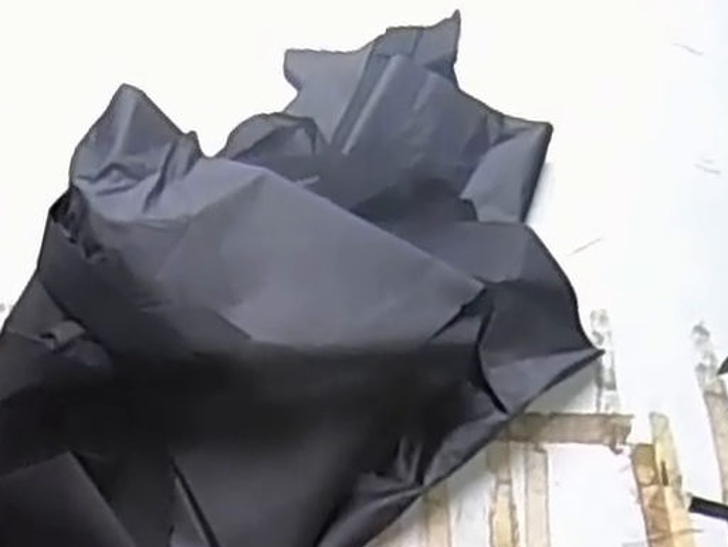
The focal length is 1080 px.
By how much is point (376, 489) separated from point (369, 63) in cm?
23.3

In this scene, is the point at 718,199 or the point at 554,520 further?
the point at 718,199

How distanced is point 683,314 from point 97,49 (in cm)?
34.7

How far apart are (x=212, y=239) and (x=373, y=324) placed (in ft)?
0.250

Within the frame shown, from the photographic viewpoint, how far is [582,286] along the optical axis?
50.8 cm

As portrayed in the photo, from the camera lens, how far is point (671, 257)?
0.520 m

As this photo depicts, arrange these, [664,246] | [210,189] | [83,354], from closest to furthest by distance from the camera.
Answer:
[83,354], [210,189], [664,246]

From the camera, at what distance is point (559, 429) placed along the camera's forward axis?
467 millimetres

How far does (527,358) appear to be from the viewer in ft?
1.543

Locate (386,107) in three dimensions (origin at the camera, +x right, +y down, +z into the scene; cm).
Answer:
(1.1, -8.2, 53.5)

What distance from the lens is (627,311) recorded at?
500 millimetres

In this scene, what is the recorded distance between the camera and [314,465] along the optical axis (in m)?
0.444

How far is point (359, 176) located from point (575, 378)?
134 mm

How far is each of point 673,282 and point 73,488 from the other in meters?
0.287

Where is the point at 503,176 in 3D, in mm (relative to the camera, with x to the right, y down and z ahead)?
(67, -47, 529)

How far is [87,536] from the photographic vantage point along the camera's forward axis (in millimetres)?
408

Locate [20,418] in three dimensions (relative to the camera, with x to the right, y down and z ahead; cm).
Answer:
(-13.7, 5.8, 42.0)

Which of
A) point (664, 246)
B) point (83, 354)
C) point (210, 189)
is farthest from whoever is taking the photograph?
point (664, 246)

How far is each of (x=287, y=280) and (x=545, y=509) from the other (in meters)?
0.142

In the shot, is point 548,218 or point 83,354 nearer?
point 83,354

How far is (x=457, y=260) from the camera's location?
0.466 meters

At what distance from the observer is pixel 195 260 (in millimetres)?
438

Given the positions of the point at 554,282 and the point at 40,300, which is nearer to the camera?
the point at 40,300
